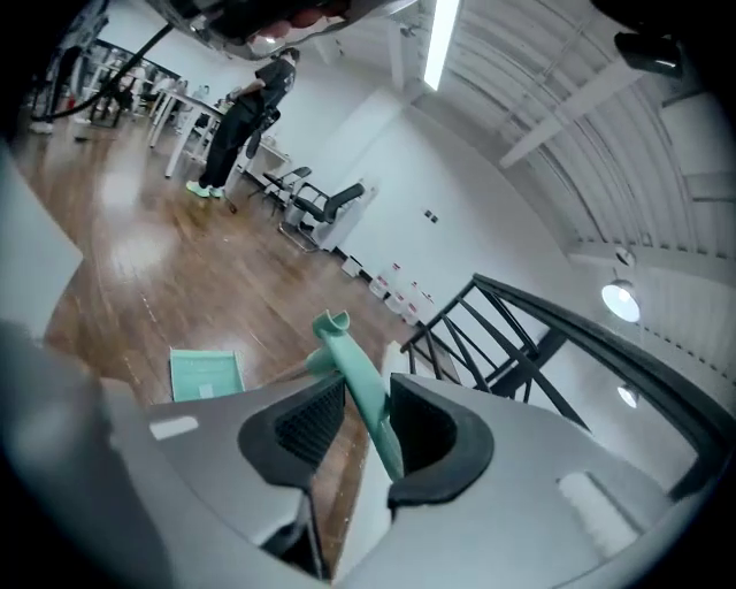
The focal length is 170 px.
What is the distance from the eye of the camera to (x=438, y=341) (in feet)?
8.407

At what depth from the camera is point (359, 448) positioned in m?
0.591

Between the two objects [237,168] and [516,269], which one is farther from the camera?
[237,168]

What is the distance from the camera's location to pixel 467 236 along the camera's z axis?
2164 mm

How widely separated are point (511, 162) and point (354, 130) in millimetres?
2187

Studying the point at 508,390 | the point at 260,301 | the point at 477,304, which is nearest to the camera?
the point at 260,301

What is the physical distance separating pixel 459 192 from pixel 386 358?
7.413 feet

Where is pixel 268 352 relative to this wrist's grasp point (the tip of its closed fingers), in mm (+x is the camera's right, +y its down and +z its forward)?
(-456, 237, 593)

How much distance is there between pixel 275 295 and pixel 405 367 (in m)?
1.043

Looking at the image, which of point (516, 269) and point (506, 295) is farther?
point (516, 269)

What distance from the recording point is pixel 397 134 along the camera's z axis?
1.946 m

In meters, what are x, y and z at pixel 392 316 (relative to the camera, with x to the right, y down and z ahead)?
(0.285, 0.358, 2.188)

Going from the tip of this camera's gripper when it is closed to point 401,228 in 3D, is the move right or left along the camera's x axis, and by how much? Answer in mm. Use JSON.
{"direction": "right", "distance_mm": 442}

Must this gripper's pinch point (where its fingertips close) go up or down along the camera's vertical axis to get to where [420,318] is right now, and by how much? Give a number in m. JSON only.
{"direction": "down", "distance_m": 0.364}

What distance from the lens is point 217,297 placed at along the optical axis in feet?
2.275

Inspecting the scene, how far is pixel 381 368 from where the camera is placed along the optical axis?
1182 millimetres

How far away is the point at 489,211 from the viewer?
201.4 cm

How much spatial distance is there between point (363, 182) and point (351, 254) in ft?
3.365

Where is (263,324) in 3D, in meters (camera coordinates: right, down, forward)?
(-0.541, 0.184, 0.796)

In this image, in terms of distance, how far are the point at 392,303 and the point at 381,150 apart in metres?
2.168

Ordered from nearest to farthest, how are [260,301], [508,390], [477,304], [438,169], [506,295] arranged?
[506,295] → [260,301] → [508,390] → [438,169] → [477,304]

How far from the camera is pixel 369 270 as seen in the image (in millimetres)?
2541

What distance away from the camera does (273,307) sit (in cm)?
93.1

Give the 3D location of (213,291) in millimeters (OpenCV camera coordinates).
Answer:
(-782, 14, 694)

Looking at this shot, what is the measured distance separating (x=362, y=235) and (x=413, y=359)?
6.082 feet

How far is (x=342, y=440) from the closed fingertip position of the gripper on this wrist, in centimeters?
75.0

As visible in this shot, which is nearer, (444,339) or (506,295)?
(506,295)
